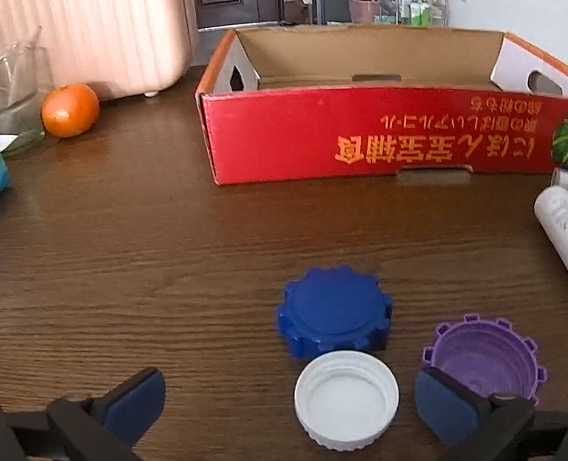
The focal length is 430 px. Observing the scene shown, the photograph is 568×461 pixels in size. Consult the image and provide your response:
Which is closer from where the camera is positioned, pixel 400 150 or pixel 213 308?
pixel 213 308

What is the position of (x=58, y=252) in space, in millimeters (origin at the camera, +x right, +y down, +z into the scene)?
(-154, 13, 268)

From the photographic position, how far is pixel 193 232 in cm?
27.2

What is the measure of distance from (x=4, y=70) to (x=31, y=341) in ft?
1.146

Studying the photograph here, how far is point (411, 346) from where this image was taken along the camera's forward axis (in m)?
0.193

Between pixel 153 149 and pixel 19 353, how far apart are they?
0.223 metres

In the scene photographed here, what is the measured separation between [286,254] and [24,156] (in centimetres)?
33.8

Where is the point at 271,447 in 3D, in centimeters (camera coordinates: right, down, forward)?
(-0.5, 8.6, 15.8)

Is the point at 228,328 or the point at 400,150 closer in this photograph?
the point at 228,328

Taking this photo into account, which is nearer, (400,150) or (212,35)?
(400,150)

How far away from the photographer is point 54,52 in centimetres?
42.5

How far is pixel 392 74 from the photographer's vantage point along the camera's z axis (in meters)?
0.478

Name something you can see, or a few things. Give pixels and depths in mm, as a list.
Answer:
- purple cap (485,361): 161 mm
- blue cap (335,312): 192 mm
- pink suitcase (74,8): 397 mm
- red cardboard box (410,141): 289 mm
- white cap (346,408): 156 mm

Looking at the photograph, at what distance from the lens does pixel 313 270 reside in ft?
0.702

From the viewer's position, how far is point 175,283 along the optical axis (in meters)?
0.237

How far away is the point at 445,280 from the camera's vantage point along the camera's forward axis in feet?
0.737

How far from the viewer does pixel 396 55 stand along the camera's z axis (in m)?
0.464

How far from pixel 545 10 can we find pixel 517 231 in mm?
1216
